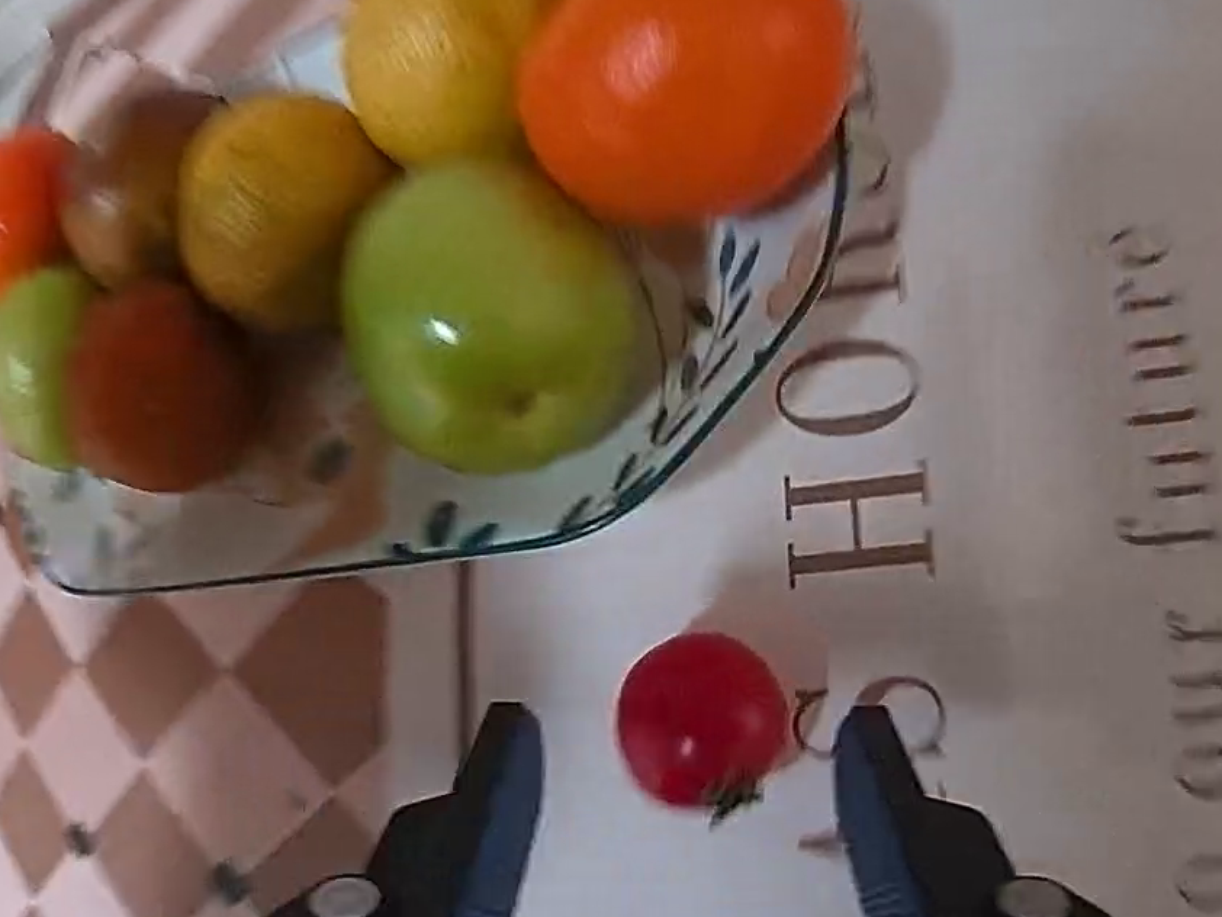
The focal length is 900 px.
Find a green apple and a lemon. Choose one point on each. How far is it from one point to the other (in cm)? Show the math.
Green apple: pixel (492, 309), depth ≈ 14.3 cm
Lemon: pixel (275, 171), depth ≈ 17.0 cm
Offset across the image ≈ 6.9 cm
Depth offset = 17.0 - 14.3 = 2.7 cm
Total distance = sqrt(offset across the image^2 + depth offset^2) = sqrt(6.9^2 + 2.7^2) = 7.4 cm
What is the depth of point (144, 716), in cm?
23.2
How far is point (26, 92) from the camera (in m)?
0.378
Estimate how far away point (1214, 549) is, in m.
0.144
